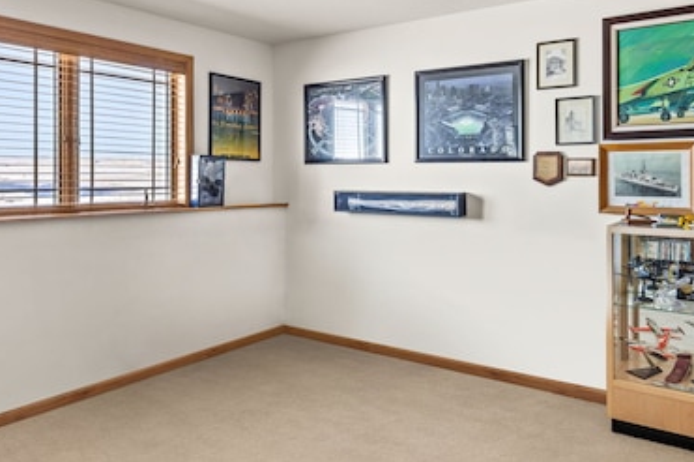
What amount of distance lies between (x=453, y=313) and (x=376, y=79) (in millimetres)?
1818

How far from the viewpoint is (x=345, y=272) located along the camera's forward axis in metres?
4.72

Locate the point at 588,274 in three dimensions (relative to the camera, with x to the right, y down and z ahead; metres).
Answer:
(1.46, 0.26, 3.43)

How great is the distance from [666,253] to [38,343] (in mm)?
3508

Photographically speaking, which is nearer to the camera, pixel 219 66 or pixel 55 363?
pixel 55 363

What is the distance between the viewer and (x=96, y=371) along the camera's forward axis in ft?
12.8

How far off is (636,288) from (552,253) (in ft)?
2.06

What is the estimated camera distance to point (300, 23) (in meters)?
4.28

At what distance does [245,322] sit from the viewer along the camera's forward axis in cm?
485

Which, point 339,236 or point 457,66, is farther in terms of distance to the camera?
point 339,236

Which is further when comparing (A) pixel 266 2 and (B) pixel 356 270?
(B) pixel 356 270

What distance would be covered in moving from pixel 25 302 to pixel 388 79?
2.70 meters

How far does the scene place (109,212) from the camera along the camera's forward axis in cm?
391

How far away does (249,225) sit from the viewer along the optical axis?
4821mm

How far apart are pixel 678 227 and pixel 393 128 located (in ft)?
7.02

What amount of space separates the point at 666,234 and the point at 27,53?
3.71m

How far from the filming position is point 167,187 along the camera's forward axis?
445 cm

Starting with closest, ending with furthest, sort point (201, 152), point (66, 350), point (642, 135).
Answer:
point (642, 135), point (66, 350), point (201, 152)

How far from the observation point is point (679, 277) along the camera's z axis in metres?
2.91

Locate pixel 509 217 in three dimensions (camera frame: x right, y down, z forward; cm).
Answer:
(108, -9, 375)

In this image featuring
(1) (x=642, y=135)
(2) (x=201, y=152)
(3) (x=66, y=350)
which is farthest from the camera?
(2) (x=201, y=152)

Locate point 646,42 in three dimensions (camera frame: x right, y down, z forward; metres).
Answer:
(1.70, -1.07, 3.08)

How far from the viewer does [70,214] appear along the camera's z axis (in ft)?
12.2
